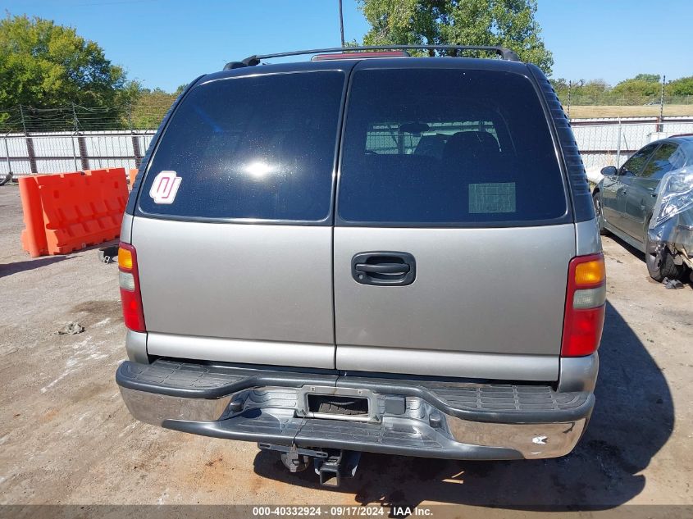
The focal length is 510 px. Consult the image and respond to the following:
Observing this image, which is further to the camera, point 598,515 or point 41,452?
point 41,452

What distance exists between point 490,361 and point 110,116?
3268cm

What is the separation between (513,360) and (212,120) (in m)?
1.82

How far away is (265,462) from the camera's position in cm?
314

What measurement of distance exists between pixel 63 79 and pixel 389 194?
4401 cm

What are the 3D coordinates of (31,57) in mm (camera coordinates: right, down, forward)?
(-23126, -14815, 37812)

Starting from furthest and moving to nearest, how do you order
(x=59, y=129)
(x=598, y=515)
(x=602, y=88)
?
(x=602, y=88), (x=59, y=129), (x=598, y=515)

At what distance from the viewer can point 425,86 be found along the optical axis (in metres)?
2.39

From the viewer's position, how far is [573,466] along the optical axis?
306cm

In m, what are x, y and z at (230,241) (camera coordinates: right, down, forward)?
(-0.53, -0.08, 2.34)

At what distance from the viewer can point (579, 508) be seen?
2703 mm

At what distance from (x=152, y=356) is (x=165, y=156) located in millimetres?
1001

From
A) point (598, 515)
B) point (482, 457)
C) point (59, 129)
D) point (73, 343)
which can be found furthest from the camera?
point (59, 129)

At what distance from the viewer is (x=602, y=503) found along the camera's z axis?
2730mm

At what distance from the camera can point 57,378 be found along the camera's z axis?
4.27 meters

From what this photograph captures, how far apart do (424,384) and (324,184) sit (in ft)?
3.28

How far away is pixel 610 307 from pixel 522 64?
13.5ft

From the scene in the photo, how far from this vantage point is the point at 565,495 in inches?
111

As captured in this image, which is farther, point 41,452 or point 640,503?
point 41,452

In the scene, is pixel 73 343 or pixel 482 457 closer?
pixel 482 457

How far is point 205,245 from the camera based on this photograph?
2361mm

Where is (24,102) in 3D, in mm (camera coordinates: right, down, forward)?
(-22377, -10875, 35750)

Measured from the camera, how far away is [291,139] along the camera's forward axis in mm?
2400
